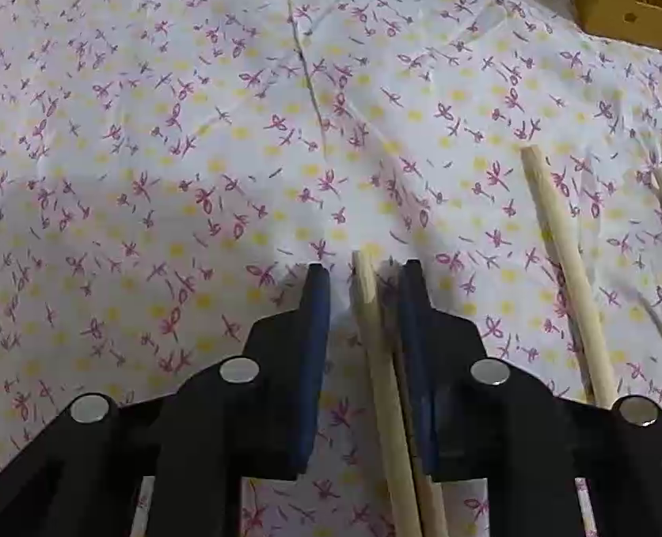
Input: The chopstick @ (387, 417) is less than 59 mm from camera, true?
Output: No.
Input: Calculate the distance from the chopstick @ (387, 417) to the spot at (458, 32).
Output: 123 mm.
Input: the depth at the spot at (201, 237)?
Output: 132 mm.
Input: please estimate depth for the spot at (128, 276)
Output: 130 mm.
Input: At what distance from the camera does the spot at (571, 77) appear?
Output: 140 mm.
